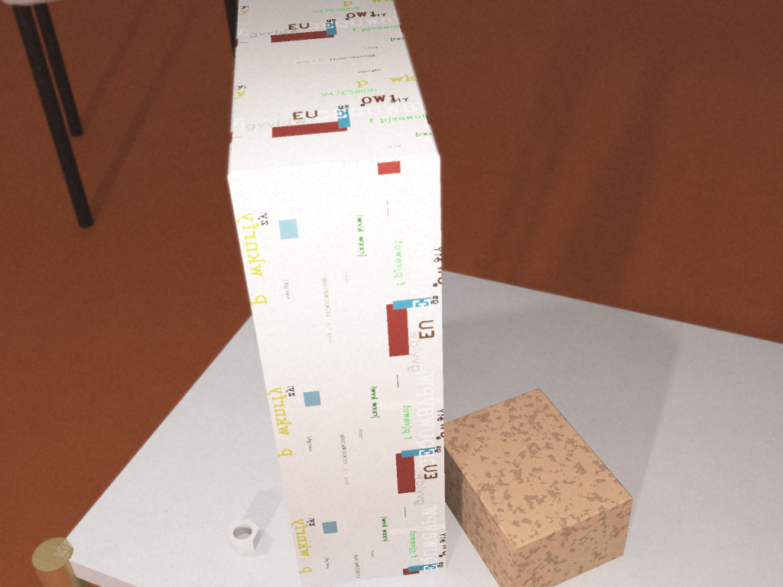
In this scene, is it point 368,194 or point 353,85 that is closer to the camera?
point 368,194

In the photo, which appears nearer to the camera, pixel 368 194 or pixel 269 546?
pixel 368 194

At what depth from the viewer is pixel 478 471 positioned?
15.56 inches

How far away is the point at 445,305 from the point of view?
1.794 feet

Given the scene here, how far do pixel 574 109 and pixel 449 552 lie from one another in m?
1.748

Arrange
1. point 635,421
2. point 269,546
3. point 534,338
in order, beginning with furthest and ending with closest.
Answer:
point 534,338, point 635,421, point 269,546

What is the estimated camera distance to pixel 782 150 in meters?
1.862

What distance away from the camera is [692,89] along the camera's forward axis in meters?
2.089

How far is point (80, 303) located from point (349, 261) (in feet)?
4.525

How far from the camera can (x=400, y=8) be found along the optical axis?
8.327ft

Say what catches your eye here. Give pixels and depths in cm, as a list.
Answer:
- nut (241, 530): 42.2 cm

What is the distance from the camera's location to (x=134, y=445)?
1.314m

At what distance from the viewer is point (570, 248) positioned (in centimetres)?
163.5

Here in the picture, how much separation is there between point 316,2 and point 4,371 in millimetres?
1243

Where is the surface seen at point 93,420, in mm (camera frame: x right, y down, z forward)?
(-434, 186, 1357)

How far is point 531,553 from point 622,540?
0.164 ft

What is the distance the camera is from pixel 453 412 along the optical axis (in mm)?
478

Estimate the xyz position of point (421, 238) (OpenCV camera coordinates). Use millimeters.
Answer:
(10, -17, 294)
